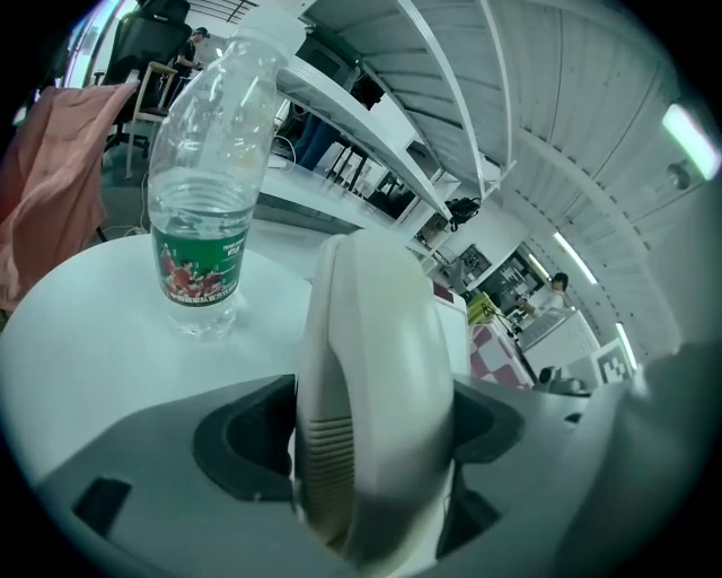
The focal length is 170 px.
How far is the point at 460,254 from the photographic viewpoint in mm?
4490

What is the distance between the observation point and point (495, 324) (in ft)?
1.779

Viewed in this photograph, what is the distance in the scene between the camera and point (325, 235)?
60.02 inches

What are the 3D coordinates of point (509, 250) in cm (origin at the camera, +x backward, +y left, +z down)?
(-376.8, -404.5, -109.8)

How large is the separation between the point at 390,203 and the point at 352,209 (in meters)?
1.837

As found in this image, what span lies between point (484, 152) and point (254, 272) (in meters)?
2.297

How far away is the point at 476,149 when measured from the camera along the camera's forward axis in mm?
793

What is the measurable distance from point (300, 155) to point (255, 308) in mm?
1789

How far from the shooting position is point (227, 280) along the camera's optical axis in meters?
0.095

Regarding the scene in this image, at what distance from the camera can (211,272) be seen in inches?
3.13

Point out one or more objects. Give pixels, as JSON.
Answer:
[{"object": "cream handset", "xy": [372, 329]}]

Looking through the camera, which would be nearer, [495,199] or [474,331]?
[474,331]

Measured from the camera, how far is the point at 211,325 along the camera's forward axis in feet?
0.366

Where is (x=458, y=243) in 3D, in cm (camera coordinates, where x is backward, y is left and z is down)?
(-449.5, -280.9, -136.2)

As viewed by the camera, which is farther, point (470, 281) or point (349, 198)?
point (470, 281)

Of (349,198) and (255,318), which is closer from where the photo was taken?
(255,318)

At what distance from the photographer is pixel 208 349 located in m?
0.121

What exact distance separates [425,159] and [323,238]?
504.8 cm
